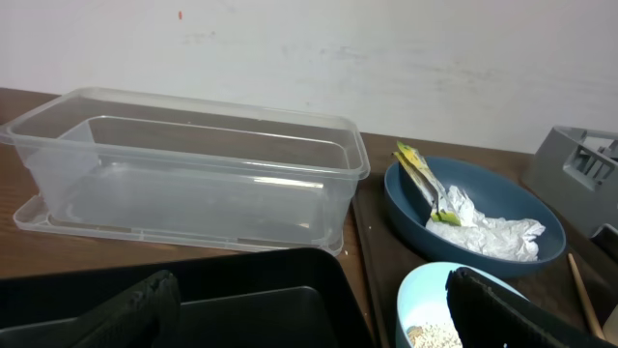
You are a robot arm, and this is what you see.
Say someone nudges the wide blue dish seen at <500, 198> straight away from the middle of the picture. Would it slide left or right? right
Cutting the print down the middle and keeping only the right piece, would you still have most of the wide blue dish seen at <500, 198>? yes
